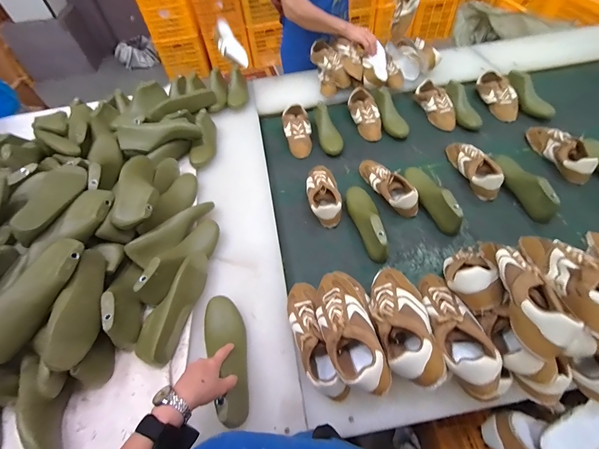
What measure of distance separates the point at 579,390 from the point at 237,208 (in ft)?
2.84

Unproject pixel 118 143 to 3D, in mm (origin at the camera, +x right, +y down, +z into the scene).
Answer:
(-566, -256, 919)

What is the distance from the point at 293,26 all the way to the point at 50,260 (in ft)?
4.07

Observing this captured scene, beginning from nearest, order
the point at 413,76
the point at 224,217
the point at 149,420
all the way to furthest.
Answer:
the point at 149,420, the point at 224,217, the point at 413,76

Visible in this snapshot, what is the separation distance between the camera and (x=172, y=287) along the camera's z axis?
2.082 ft

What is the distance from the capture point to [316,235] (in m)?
0.85

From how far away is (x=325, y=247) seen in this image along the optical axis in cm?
83.3

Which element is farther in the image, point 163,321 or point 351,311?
point 163,321

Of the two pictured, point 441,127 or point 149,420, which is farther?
point 441,127

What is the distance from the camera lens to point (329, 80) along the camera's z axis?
1.18 metres

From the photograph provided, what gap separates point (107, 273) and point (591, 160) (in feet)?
4.36

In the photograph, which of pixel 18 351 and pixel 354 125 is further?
pixel 354 125

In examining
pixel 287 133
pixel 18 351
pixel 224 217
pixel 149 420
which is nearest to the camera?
pixel 149 420

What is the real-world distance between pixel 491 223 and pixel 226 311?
755 mm

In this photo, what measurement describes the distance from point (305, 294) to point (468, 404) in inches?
13.95

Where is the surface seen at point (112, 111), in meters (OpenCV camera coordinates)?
(-0.697, -0.421, 1.091)

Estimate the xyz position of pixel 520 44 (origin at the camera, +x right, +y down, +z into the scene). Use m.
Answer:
(1.058, -0.862, 1.403)

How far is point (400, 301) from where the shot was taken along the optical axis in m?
0.55

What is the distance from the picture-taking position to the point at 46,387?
521 millimetres

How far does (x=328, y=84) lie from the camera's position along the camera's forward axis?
118.8 centimetres

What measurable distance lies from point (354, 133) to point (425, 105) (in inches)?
11.81

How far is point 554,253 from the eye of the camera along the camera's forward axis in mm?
541

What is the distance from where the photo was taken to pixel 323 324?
55.6 cm
